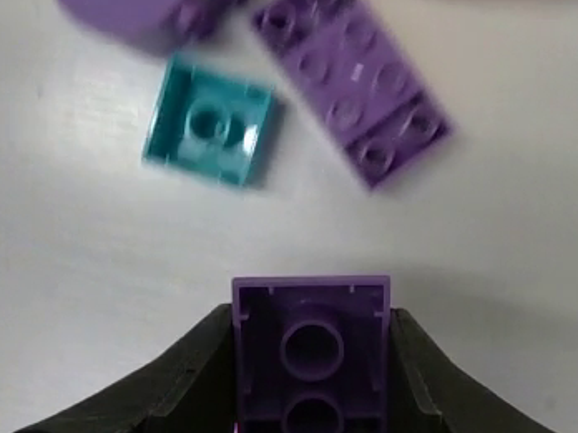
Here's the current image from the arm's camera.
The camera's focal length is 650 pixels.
Q: distance from camera to the surface at (x=394, y=83) (centimeters)? Leave out the unit.
A: 19.0
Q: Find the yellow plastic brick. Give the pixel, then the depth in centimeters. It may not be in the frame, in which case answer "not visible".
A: not visible
Q: What's the camera depth reading for the teal square (centimeters)? Leave out the unit. It may not be in the frame, in which case answer "not visible".
A: 19.7
